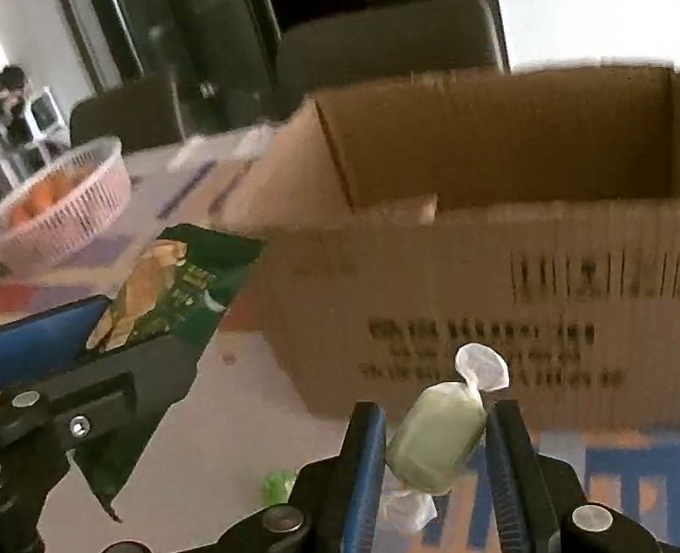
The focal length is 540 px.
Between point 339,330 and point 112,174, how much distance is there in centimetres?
56.1

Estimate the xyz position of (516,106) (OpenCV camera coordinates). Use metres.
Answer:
(0.101, -0.100, 0.291)

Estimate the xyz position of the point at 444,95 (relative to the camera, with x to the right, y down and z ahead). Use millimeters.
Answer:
(60, -108, 304)

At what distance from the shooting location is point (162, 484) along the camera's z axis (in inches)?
12.88

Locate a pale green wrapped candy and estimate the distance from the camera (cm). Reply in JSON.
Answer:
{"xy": [433, 440], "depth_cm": 11.5}

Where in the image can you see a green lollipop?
[276,485]

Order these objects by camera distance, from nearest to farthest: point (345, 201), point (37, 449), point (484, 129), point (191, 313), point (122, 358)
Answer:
point (37, 449) → point (122, 358) → point (191, 313) → point (484, 129) → point (345, 201)

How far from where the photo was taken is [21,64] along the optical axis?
1.920 meters

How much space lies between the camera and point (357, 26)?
769 millimetres

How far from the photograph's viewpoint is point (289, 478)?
11.03 inches

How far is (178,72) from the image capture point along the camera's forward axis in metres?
1.869

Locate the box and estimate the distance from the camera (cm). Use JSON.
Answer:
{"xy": [514, 283], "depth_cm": 19.9}

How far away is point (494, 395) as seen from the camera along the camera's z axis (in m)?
0.129

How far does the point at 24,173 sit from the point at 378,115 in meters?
2.334

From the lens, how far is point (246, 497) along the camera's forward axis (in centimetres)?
30.1

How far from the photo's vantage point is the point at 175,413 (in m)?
0.375

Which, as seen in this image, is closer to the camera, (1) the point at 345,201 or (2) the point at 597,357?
(2) the point at 597,357

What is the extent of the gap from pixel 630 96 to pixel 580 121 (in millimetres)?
34

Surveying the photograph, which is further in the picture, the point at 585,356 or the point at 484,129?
the point at 484,129

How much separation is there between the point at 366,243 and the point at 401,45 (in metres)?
0.635
